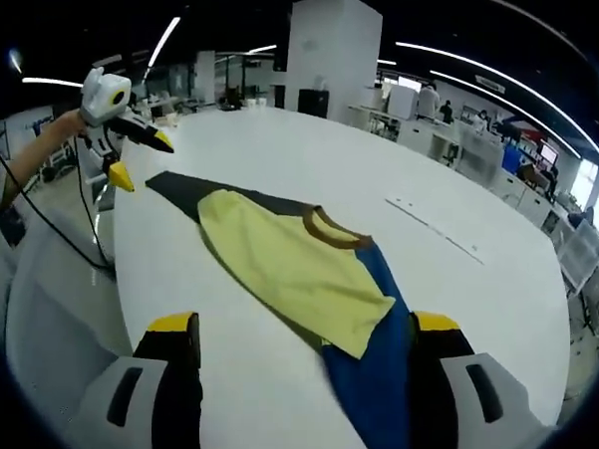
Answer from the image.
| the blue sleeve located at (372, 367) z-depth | 19 cm |
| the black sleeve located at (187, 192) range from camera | 45 cm |
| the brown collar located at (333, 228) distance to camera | 38 cm |
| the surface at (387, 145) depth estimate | 88 cm |
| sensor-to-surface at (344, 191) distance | 50 cm |
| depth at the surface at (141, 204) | 40 cm |
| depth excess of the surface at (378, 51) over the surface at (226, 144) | 164 cm |
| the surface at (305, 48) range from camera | 232 cm |
